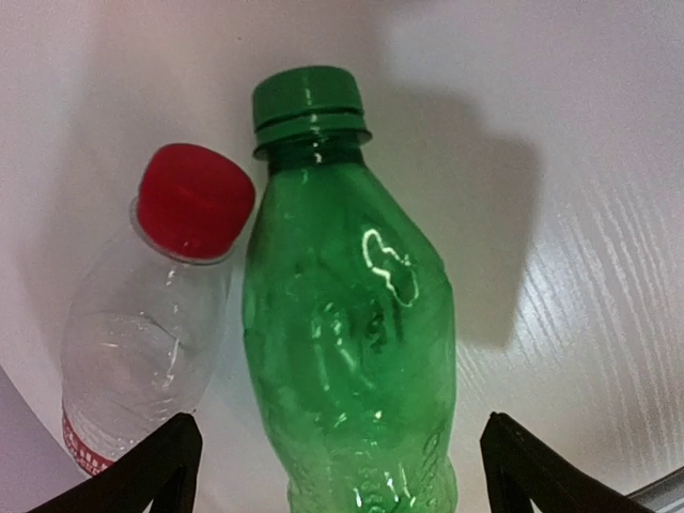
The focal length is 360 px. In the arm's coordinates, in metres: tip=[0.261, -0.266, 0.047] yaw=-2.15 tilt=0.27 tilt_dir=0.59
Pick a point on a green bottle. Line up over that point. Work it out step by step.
Green bottle: pixel (347, 310)
Spot straight below the gripper: (340, 438)
Error right in the image ≈ 0.001 m
Error up in the image ≈ 0.040 m
Image right, in the arm's axes = (cos(yaw), sin(yaw)) = (cos(-2.15), sin(-2.15)) = (-0.547, -0.837)
Image up, in the arm's axes = (-sin(yaw), cos(yaw)) = (0.837, -0.547)
Move = error right * image right + error up * image up = 0.001 * (-0.547, -0.837) + 0.040 * (0.837, -0.547) = (0.033, -0.023) m
Goal = tip + move = (0.261, -0.266) + (0.033, -0.023) = (0.294, -0.289) m
Distance to move = sqrt(0.033^2 + (-0.023)^2) = 0.040 m
Lined up before moving (within 0.02 m)? 0.040 >= 0.02, so no
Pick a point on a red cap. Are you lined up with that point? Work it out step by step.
Red cap: pixel (196, 197)
Spot straight below the gripper: (340, 438)
Error right in the image ≈ -0.036 m
Error up in the image ≈ 0.065 m
Image right, in the arm's axes = (cos(yaw), sin(yaw)) = (cos(-2.15), sin(-2.15)) = (-0.547, -0.837)
Image up, in the arm's axes = (-sin(yaw), cos(yaw)) = (0.837, -0.547)
Move = error right * image right + error up * image up = -0.036 * (-0.547, -0.837) + 0.065 * (0.837, -0.547) = (0.074, -0.005) m
Goal = tip + move = (0.261, -0.266) + (0.074, -0.005) = (0.335, -0.271) m
Distance to move = sqrt(0.074^2 + (-0.005)^2) = 0.074 m
Lined up (within 0.02 m)? 0.074 >= 0.02, so no
